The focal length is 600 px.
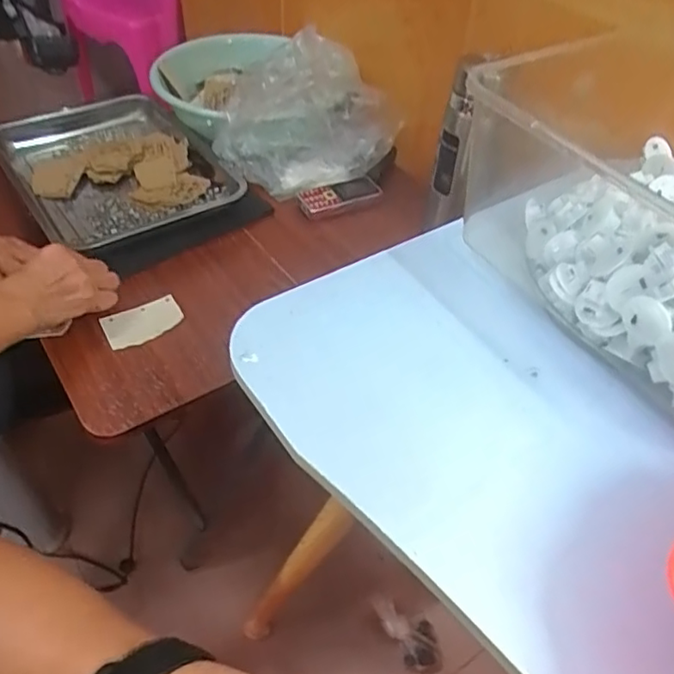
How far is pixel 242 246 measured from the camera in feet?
2.54

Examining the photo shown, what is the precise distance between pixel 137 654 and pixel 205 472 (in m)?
0.78

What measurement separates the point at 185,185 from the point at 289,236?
167mm

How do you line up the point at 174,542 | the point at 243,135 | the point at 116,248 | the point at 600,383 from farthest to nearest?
the point at 174,542 → the point at 243,135 → the point at 116,248 → the point at 600,383

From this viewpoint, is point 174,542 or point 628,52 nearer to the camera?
point 628,52

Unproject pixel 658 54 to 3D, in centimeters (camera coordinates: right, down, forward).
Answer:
(30.2, -26.6, 56.7)

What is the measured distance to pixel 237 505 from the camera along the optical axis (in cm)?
97.1

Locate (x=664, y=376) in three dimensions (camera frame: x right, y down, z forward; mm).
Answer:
(214, 26, 396)

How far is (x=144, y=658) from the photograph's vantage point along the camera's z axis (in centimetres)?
23.3

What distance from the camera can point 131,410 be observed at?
58.1 centimetres

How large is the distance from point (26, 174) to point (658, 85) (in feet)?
2.55

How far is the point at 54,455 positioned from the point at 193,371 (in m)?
0.70

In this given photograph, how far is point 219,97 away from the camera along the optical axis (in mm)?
985

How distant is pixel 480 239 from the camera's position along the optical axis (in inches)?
20.18

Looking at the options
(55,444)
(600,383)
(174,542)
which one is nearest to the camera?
(600,383)

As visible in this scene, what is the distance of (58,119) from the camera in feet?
3.04

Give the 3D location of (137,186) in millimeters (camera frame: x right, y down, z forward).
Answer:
(-276, -208, 836)

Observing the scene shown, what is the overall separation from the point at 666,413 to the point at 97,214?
2.248 ft

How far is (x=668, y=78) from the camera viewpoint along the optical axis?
0.58 metres

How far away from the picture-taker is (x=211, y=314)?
686 mm

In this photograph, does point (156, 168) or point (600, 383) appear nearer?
point (600, 383)

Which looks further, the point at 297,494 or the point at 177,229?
the point at 297,494

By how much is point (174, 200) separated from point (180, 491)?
49.7 cm
